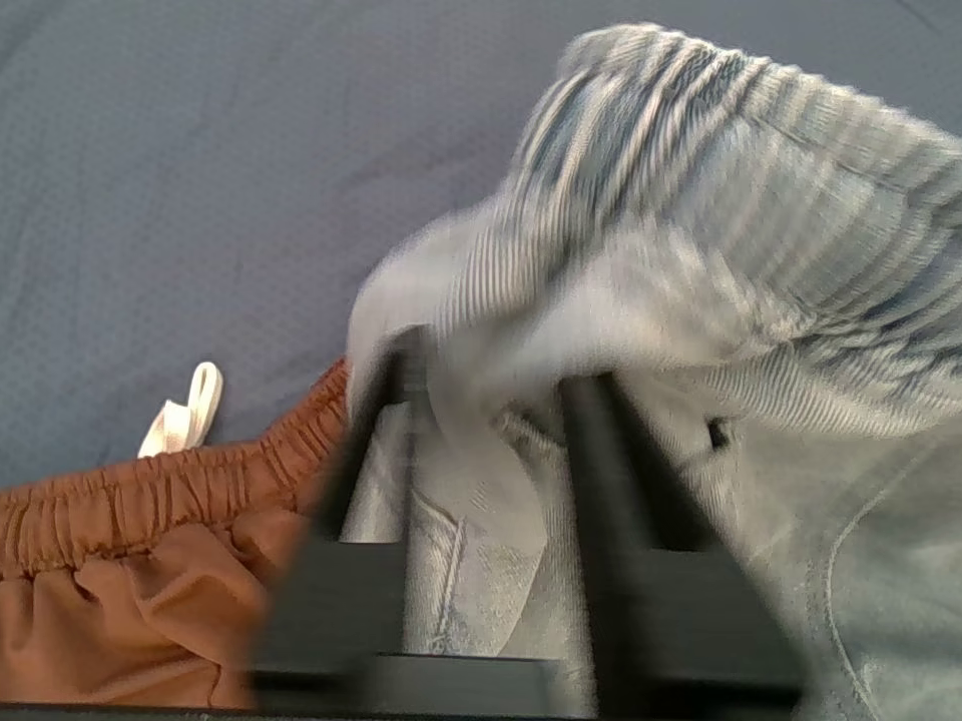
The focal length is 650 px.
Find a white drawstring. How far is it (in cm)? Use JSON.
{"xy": [185, 416], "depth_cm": 33.1}
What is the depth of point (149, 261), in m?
0.400
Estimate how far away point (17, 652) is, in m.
0.268
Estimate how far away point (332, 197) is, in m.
0.433
